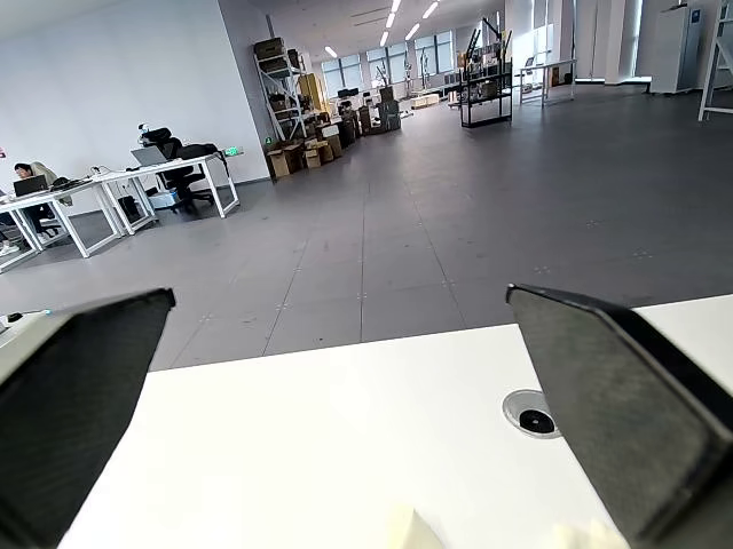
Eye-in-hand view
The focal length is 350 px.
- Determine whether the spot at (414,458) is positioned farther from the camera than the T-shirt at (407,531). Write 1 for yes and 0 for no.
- 1
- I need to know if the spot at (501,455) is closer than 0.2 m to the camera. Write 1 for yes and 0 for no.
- 0
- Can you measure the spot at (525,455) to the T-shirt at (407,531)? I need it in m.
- 0.133 m.
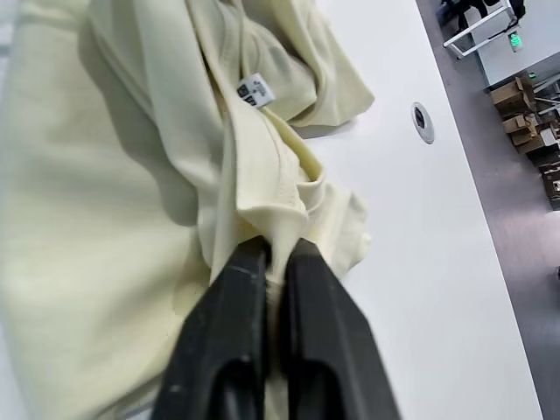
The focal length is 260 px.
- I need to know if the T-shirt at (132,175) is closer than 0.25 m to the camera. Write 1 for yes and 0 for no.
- 1
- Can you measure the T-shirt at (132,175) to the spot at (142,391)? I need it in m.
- 0.089 m.
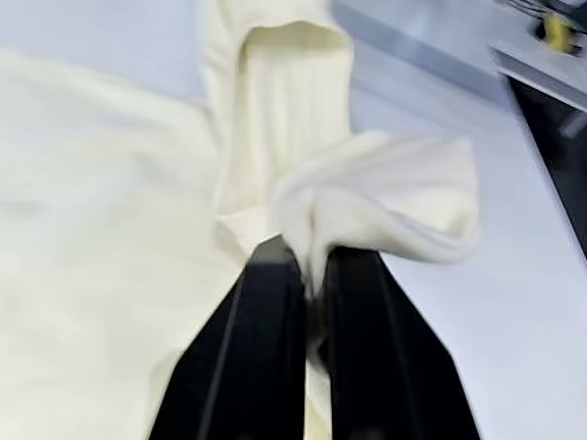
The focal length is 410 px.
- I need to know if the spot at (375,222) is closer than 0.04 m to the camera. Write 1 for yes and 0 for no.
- 0
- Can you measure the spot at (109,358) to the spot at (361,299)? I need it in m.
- 0.150 m.
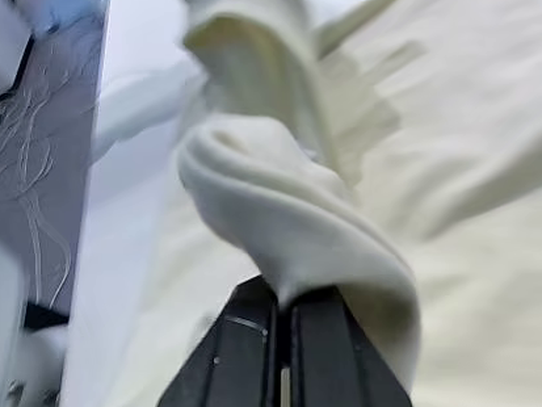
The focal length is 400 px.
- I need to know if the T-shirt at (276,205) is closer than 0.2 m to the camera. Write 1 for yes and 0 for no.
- 1
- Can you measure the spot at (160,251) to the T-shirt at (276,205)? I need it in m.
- 0.181 m.
